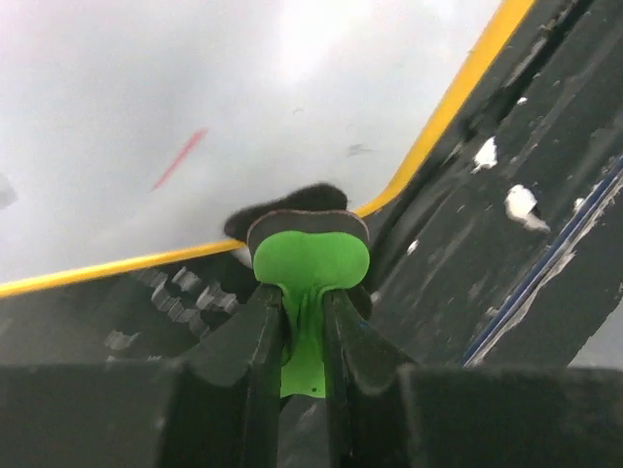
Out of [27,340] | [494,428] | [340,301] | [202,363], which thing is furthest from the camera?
[27,340]

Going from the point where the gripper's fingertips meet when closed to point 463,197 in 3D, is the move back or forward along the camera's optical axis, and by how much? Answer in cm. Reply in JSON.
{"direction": "forward", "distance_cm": 2.5}

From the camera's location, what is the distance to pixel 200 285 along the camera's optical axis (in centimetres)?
15.3

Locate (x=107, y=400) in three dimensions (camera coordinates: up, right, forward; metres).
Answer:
(-0.013, -0.016, 0.032)

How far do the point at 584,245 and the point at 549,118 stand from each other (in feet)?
0.206

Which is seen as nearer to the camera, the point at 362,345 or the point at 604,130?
the point at 362,345

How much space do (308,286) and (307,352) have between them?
0.069 feet

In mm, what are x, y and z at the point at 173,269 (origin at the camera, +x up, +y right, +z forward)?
(-13, -49, 149)

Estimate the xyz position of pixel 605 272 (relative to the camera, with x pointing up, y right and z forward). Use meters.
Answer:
(-0.018, 0.141, 0.201)

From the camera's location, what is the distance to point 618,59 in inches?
6.74

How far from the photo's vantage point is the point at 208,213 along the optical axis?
0.460ft

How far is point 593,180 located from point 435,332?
0.097 metres

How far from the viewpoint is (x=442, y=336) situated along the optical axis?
190 mm

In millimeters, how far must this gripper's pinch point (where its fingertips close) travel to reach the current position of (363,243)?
36

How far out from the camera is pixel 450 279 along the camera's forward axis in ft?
0.601

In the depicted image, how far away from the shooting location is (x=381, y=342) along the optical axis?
9.1cm

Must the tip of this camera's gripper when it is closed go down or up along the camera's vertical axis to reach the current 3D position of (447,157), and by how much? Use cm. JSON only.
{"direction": "up", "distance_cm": 5.0}

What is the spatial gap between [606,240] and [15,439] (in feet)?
0.753

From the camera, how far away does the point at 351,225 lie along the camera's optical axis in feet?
0.410

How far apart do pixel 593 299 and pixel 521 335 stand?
0.041 meters

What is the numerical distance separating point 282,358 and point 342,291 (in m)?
0.027

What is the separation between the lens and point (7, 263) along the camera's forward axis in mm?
131

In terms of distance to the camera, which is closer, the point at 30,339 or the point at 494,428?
the point at 494,428

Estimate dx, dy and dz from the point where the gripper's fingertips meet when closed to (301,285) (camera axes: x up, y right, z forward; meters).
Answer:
(0.004, 0.000, -0.025)

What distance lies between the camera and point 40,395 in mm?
32

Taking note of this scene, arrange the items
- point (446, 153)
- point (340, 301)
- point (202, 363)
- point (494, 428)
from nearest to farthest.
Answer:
point (494, 428) < point (202, 363) < point (340, 301) < point (446, 153)

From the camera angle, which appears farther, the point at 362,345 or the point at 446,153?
the point at 446,153
